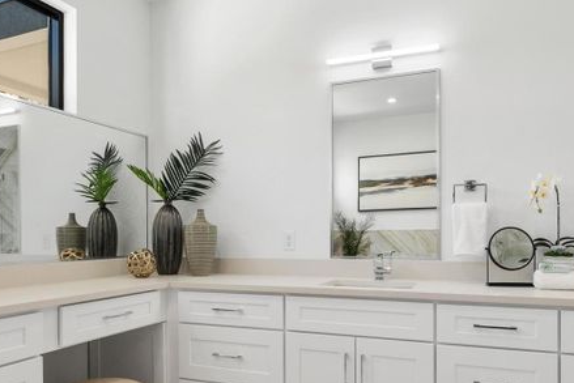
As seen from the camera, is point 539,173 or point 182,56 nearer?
point 539,173

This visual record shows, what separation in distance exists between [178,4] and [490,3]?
6.24 ft

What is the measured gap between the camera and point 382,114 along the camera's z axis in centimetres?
276

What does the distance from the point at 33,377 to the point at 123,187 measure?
150cm

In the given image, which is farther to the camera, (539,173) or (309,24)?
(309,24)

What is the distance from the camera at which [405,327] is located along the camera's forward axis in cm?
205

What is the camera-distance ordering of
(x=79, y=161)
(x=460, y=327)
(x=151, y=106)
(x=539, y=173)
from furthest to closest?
(x=151, y=106) → (x=79, y=161) → (x=539, y=173) → (x=460, y=327)

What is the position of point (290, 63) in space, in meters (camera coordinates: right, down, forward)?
(0.03, -0.73, 3.00)

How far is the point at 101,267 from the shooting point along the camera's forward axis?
2.88 m

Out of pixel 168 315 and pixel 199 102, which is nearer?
pixel 168 315

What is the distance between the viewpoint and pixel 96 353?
2736 millimetres

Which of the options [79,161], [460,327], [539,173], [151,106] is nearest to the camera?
[460,327]

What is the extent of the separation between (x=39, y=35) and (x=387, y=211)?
2088mm

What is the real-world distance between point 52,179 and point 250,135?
3.64ft

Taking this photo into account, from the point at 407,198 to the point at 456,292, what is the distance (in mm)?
737

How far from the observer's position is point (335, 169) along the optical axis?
2819 mm

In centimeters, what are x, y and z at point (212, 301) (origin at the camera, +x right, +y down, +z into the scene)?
(-36, 54, 242)

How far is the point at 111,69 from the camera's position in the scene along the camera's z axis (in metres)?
3.12

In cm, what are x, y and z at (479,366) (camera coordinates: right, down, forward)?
(76, 69, 192)

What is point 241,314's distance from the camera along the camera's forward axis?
2.35 meters

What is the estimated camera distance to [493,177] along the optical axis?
98.4 inches

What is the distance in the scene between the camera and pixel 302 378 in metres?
2.21

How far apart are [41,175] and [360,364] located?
1.84 m
